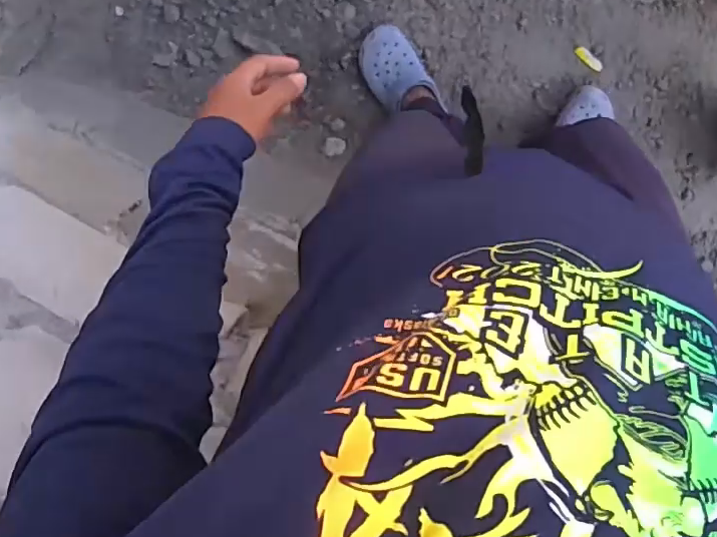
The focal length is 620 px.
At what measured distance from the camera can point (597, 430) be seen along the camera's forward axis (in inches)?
7.59

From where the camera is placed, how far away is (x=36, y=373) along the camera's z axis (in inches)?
20.19

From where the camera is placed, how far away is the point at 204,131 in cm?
51.6

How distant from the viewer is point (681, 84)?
117.7cm

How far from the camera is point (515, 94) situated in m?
1.265

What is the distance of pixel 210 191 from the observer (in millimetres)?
476

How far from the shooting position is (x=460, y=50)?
4.106 ft
